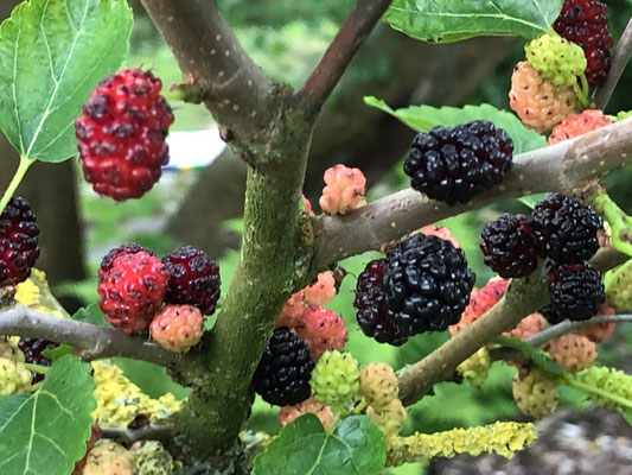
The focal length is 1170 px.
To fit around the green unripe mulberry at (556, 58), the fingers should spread 0.01 meters.
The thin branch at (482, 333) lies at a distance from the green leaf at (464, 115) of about 0.09 meters.
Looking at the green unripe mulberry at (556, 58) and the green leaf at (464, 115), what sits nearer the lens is the green unripe mulberry.
